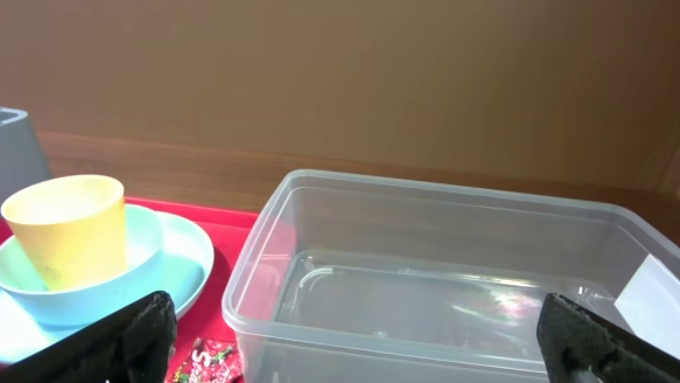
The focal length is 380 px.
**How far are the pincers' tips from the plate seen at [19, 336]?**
32.1 cm.

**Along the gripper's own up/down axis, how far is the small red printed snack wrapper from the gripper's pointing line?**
Down by 16.1 cm.

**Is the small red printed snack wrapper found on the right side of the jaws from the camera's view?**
No.

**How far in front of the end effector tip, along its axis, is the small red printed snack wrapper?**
10.9 cm.

